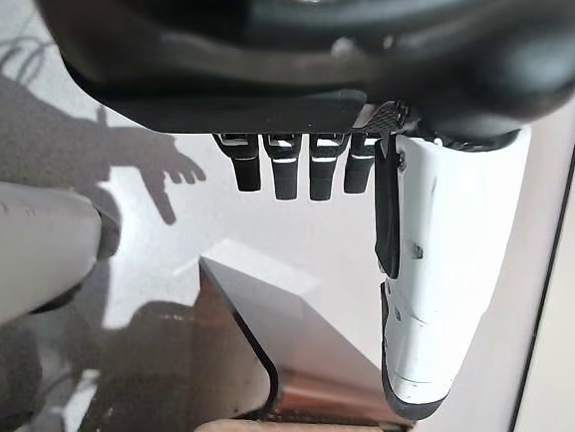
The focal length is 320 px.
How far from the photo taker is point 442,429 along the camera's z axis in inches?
41.56

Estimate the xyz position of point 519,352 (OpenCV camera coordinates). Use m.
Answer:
(0.958, 0.564, 1.264)

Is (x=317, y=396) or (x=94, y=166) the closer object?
(x=317, y=396)

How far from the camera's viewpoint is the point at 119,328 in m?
0.579

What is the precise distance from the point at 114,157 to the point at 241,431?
1.517 feet

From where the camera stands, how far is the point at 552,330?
1.224 meters

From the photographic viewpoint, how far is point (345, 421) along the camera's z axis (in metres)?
0.364

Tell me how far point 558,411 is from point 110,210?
1587 millimetres

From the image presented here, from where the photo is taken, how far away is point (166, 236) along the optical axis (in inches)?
23.74

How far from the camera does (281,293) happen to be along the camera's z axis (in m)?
0.684

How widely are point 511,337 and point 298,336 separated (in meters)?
1.204

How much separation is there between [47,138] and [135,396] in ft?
1.515

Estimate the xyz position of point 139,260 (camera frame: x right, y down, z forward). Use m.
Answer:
(-0.260, 0.079, 0.584)

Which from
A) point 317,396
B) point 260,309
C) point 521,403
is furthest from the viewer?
point 521,403

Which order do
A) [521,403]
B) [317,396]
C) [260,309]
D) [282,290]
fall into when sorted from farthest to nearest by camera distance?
[521,403], [282,290], [260,309], [317,396]

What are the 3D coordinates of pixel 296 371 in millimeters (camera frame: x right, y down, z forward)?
(10, 169, 348)

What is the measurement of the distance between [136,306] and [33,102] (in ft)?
1.168

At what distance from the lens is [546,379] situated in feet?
3.884

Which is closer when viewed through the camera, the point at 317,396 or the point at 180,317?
the point at 317,396

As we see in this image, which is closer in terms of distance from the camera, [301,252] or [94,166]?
[94,166]

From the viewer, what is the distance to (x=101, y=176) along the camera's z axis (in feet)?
1.789

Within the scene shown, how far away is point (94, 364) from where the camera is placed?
1.863 feet

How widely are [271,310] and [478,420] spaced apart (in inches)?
44.85
